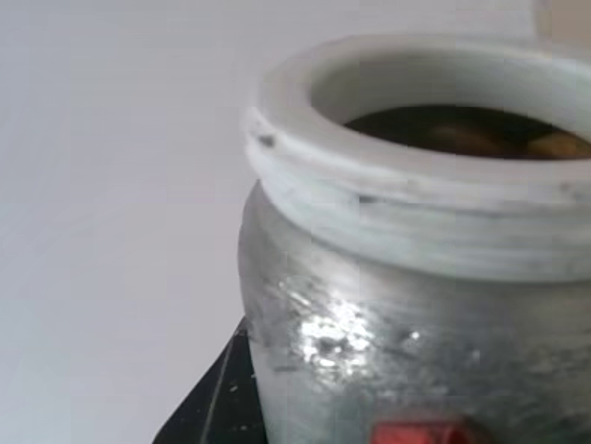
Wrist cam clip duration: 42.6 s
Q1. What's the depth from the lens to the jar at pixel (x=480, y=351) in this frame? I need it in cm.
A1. 5.1 cm

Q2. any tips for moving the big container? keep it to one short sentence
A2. Keep it upright and move it slowly so whatever's inside doesn't spill.

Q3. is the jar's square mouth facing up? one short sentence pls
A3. The mouth does face up, but it's round, not square.

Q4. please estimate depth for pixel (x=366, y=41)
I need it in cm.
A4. 6.5 cm

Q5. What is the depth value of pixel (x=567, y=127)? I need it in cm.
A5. 6.4 cm

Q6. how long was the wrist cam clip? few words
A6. 42.6 s

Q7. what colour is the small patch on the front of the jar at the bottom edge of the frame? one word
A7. Red

